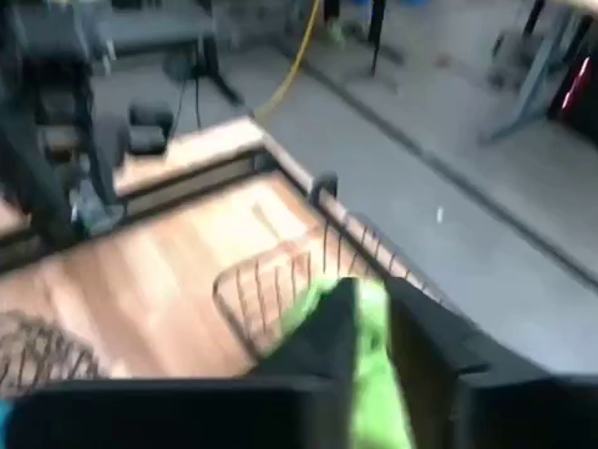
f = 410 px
Prompt: How much farther into the scene does pixel (x=526, y=127) lie than pixel (x=206, y=304)? Report lengths in meters. Number only.
Response: 2.01

Prompt: Pixel (x=488, y=187) and pixel (x=518, y=139): which one is nearer to the camera?
Response: pixel (x=488, y=187)

Prompt: I'd like the distance from the camera to pixel (x=227, y=115). Report lengths in meters. Number only.
Response: 2.61

Prompt: Give me the depth of pixel (x=293, y=101). Report lengths in meters. Number only.
Response: 2.79

Prompt: Estimate the distance from the camera to pixel (x=319, y=132). Report lengths in meters. Number only.
Response: 2.53

